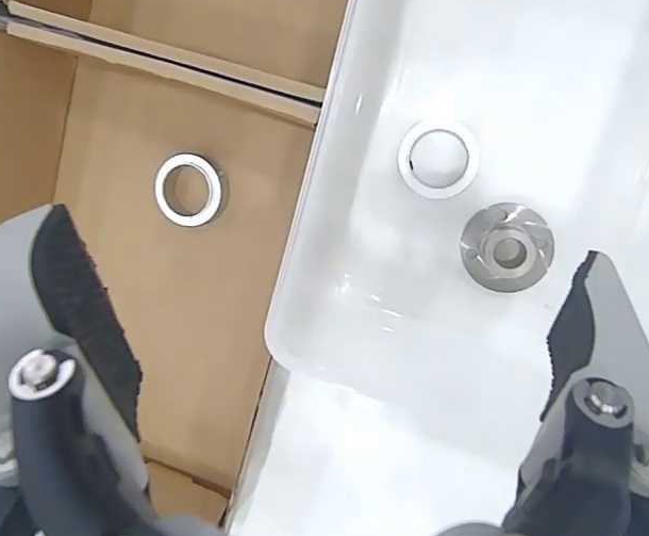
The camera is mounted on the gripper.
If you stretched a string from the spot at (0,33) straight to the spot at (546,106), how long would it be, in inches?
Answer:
approx 13.5 in
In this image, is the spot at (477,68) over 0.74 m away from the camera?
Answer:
nope
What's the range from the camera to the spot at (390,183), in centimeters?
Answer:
Estimated at 32.8 cm.
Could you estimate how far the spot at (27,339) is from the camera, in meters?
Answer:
0.088 m, roughly.
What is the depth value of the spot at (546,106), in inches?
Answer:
The spot at (546,106) sits about 11.7 in away.
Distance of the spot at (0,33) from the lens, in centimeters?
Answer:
Approximately 30.6 cm.
